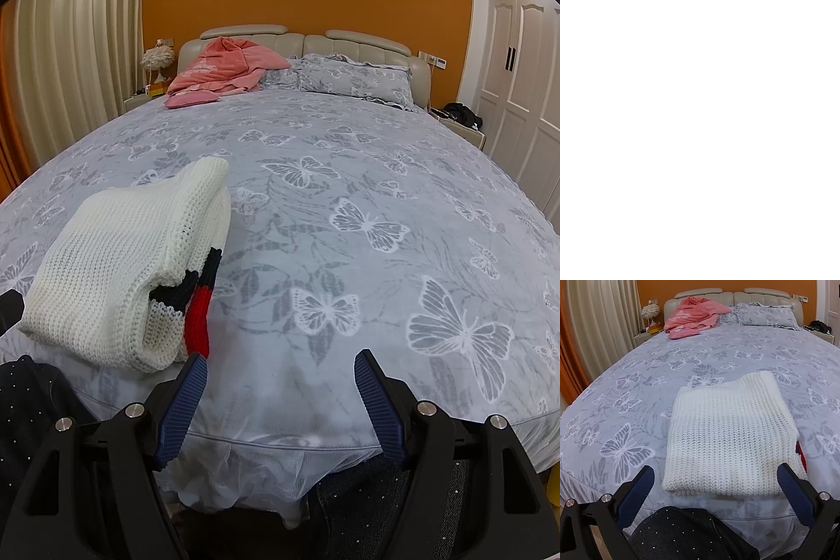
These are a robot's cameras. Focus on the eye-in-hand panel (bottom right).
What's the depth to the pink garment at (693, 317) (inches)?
50.2in.
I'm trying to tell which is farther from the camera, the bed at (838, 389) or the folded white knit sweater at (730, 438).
The bed.
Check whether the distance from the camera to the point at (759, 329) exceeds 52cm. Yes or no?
Yes.
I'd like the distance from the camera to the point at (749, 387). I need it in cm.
29.2cm.
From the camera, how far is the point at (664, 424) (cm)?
35.0cm.
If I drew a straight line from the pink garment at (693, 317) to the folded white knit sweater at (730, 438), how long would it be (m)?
1.494m.
